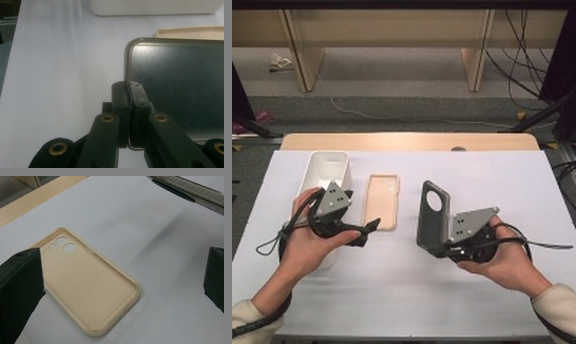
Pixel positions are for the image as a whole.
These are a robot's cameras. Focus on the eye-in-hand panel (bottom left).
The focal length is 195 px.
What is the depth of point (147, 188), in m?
0.384
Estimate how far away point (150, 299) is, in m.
0.225
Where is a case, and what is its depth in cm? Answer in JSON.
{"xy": [86, 292], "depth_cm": 23.8}
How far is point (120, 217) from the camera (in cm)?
33.2
